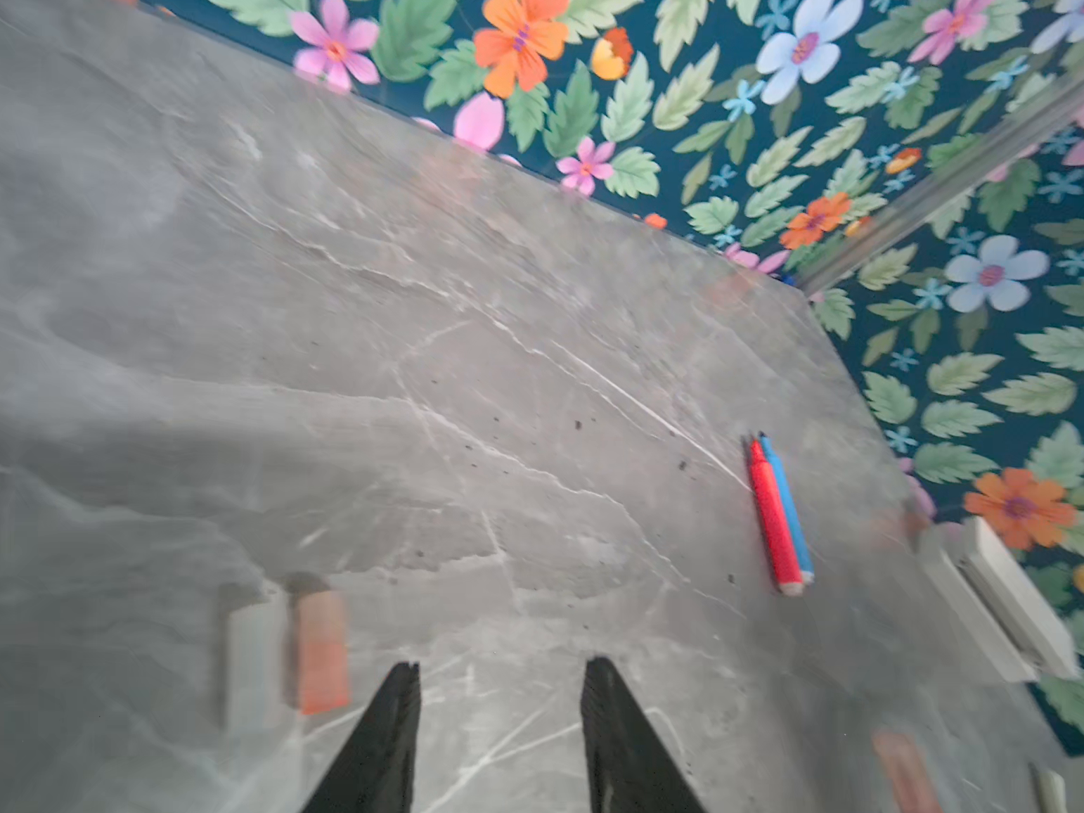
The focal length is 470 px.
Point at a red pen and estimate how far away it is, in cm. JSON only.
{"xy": [770, 517], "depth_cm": 36.3}
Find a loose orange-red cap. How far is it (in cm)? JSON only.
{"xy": [319, 653], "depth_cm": 16.5}
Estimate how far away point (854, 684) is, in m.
0.341
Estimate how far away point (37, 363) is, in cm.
16.8
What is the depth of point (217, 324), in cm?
20.9
